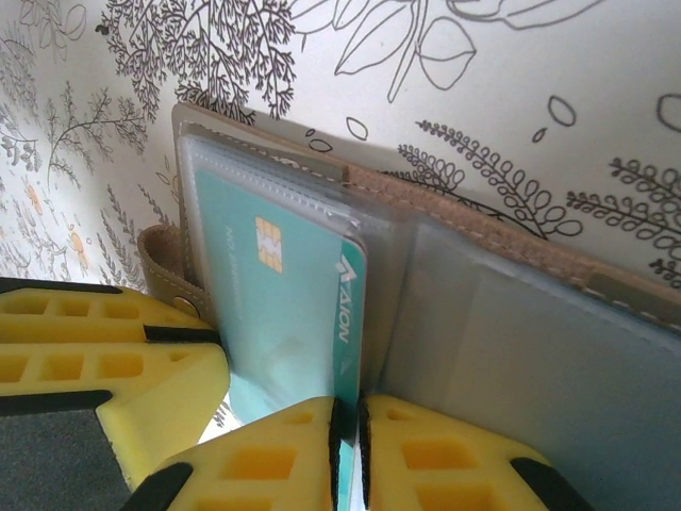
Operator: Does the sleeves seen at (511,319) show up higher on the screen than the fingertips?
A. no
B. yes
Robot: B.
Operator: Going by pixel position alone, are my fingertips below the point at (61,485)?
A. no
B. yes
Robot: A.
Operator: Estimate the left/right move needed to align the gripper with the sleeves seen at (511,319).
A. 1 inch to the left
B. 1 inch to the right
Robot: B.
